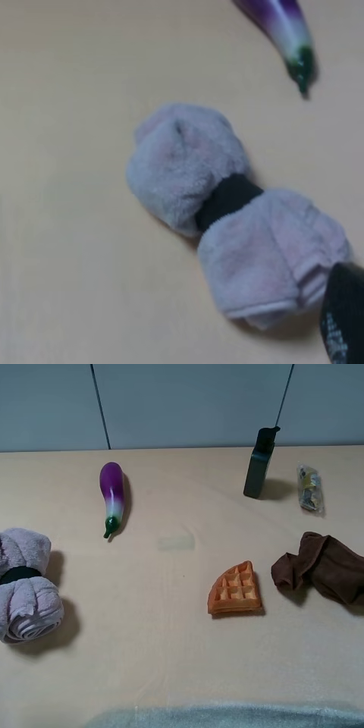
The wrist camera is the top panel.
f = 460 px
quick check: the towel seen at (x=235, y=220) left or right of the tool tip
right
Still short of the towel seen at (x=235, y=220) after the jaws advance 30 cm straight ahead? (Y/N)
N
